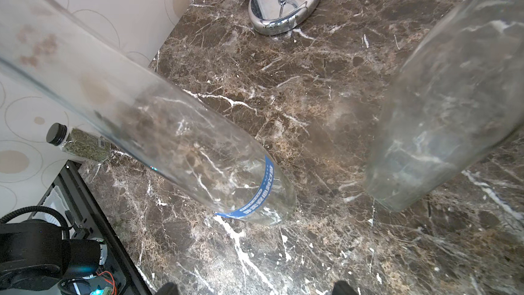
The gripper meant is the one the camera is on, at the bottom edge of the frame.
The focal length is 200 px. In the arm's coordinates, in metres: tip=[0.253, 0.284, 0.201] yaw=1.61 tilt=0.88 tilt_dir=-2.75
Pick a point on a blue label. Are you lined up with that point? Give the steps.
Blue label: pixel (256, 201)
Where the gripper would land if lowered straight down: (313, 269)
Offset right in the picture ≈ -0.025 m
Offset up in the picture ≈ 0.055 m
Picture right, in the arm's axes = (cos(yaw), sin(yaw)) = (cos(1.61), sin(1.61)) = (-0.039, 0.999)
Picture up, in the arm's axes = (-sin(yaw), cos(yaw)) = (-0.999, -0.039)
Move = offset right × picture right + offset up × picture up = -0.025 × (-0.039, 0.999) + 0.055 × (-0.999, -0.039) = (-0.054, -0.027) m
Target = tip + move = (0.253, 0.284) + (-0.054, -0.027) = (0.199, 0.257) m
Distance to move = √((-0.054)² + (-0.027)²) = 0.060 m
Lined up (within 0.02 m)? 0.060 ≥ 0.02, so no
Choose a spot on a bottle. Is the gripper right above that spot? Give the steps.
Bottle: pixel (469, 87)
Where the gripper would land if lowered straight down: (313, 269)
Offset right in the picture ≈ 0.094 m
Offset up in the picture ≈ 0.075 m
Picture right, in the arm's axes = (cos(yaw), sin(yaw)) = (cos(1.61), sin(1.61)) = (-0.039, 0.999)
Picture up, in the arm's axes = (-sin(yaw), cos(yaw)) = (-0.999, -0.039)
Move = offset right × picture right + offset up × picture up = 0.094 × (-0.039, 0.999) + 0.075 × (-0.999, -0.039) = (-0.079, 0.091) m
Target = tip + move = (0.253, 0.284) + (-0.079, 0.091) = (0.174, 0.375) m
Distance to move = √((-0.079)² + 0.091²) = 0.121 m
Lined up (within 0.02 m)? 0.121 ≥ 0.02, so no
